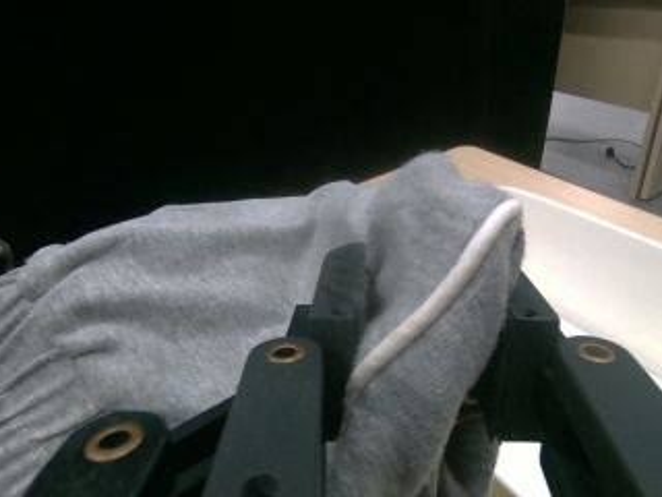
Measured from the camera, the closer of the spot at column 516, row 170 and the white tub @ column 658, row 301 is the white tub @ column 658, row 301.
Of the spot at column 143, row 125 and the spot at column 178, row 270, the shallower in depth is the spot at column 178, row 270.
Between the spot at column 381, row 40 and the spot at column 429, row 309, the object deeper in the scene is the spot at column 381, row 40.
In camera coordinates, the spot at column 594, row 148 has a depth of 201.6cm.
